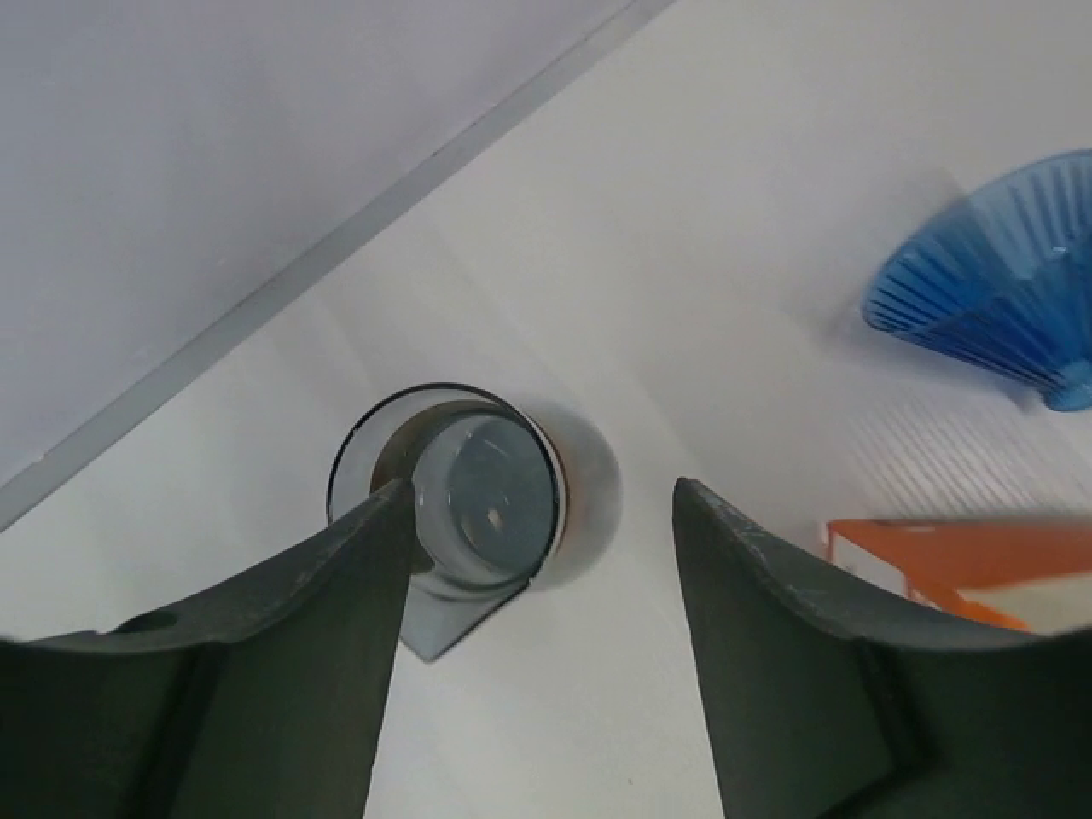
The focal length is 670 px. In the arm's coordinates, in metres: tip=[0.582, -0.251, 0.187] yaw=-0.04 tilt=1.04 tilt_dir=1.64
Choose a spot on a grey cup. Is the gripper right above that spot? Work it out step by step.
Grey cup: at (470, 502)
Going straight down, the gripper lands at: (616, 503)
Offset right in the image: about -0.069 m
Offset up in the image: about 0.001 m
Image right, in the arm's axes = (cos(yaw), sin(yaw)) = (cos(-0.04), sin(-0.04)) = (0.999, -0.040)
Image up, in the arm's axes = (-sin(yaw), cos(yaw)) = (0.040, 0.999)
Move = offset right * image right + offset up * image up = -0.069 * (0.999, -0.040) + 0.001 * (0.040, 0.999) = (-0.069, 0.004) m
Goal = tip + move = (0.582, -0.251) + (-0.069, 0.004) = (0.513, -0.247) m
Length of the move = sqrt((-0.069)^2 + 0.004^2) = 0.069 m
Lined up (within 0.02 m)? 0.069 >= 0.02, so no
